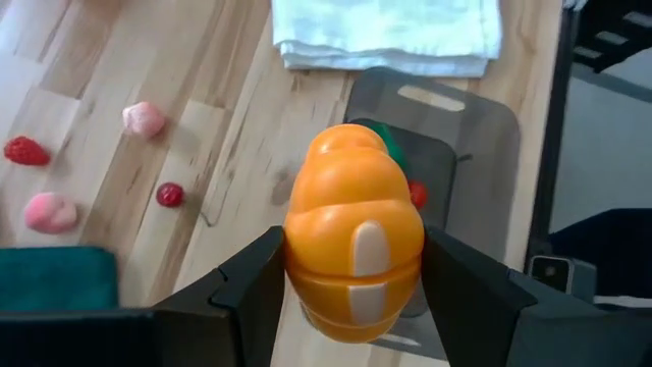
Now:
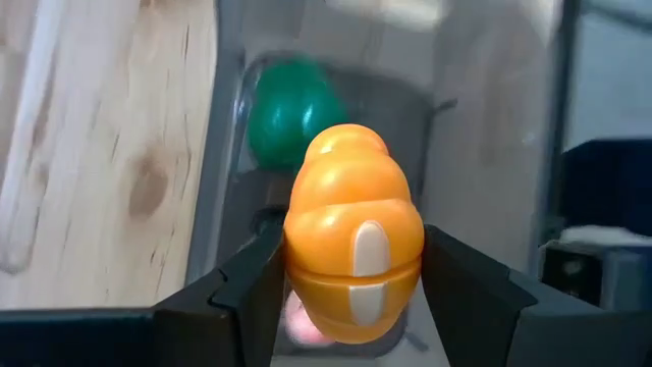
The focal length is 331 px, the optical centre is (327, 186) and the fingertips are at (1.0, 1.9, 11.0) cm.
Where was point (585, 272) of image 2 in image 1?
[557, 274]
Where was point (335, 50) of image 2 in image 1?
[398, 120]
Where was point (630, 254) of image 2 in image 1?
[588, 264]
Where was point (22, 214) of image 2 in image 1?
[217, 195]
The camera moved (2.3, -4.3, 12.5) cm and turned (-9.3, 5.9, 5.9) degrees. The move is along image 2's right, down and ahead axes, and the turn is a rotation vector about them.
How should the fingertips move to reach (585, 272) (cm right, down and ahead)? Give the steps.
Same point in image 1: (557, 274)
Lens distortion: small
Corrected for the turn = (557, 274) rotated by (9.3, -5.9, -5.9) degrees = (510, 195)
Shift in y = 195 - 272 = -77 px
Pixels from centre = 195 - 186 = 9 px
Depth = (focal length * move down - pixels from centre * move ahead) / shift = (331 * (-4.3) - 9 * 12.5) / (-77) = (-1423.3 - 112.5) / (-77) = -1535.8 / (-77) = 19.9 cm
Right of the camera ≈ 15.7 cm
Down from the camera ≈ 5.2 cm
Offset = (right, down, depth) - fingertips = (15.7, 5.2, 19.9) - (1.0, 1.9, 11.0) = (14.7, 3.3, 8.9) cm
Between the fingers? no
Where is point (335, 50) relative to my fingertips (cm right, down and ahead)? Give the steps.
Same point in image 1: (398, 120)
Lens distortion: small
Corrected for the turn = (398, 120) rotated by (9.3, -5.9, -5.9) degrees = (355, 58)
Shift in x = 355 - 335 = 20 px
Pixels from centre = 355 - 327 = 28 px
Depth = (focal length * move right - pixels from centre * move ahead) / shift = (331 * 2.3 - 28 * 12.5) / 20 = (761.3 - 350) / 20 = 411.3 / 20 = 20.6 cm
Right of the camera = (x - centre x) * depth / focal length = (335 - 327) * 20.6 / 331 = 0.5 cm
Down from the camera = (y - centre y) * depth / focal length = (50 - 186) * 20.6 / 331 = -8.5 cm
Offset = (right, down, depth) - fingertips = (0.5, -8.5, 20.6) - (1.0, 1.9, 11.0) = (-0.5, -10.4, 9.6) cm
Between the fingers? no
